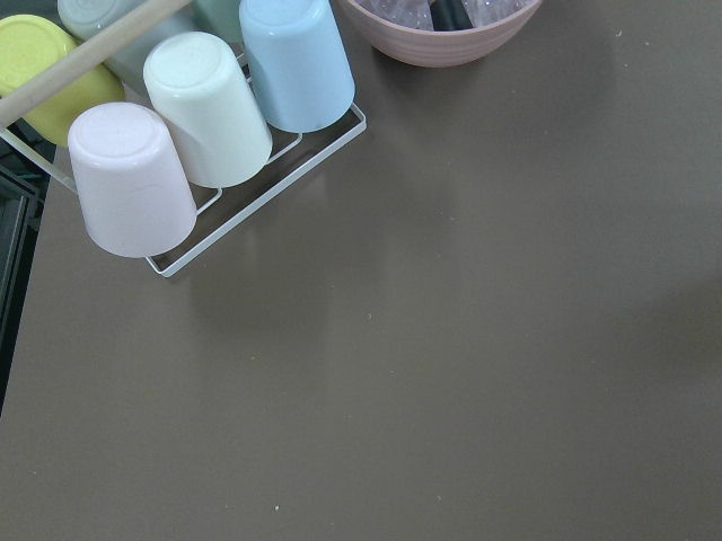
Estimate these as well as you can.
Farther one, the surface at (657, 100) or the surface at (143, 214)? Reply in plain English. The surface at (657, 100) is the farther one.
Farther one, the surface at (635, 464) or the surface at (548, 44)? Reply in plain English. The surface at (548, 44) is the farther one.
Farther one, the surface at (640, 335) or the surface at (296, 80)? Reply in plain English. The surface at (640, 335) is the farther one.
How far from the camera would you say the surface at (326, 92) is? Round it. Reply in plain English. Depth: 37 cm.
Could you tell me how far apart the surface at (296, 80) and the surface at (635, 464) really are? Round it. Reply in plain English. The distance is about 38 cm.
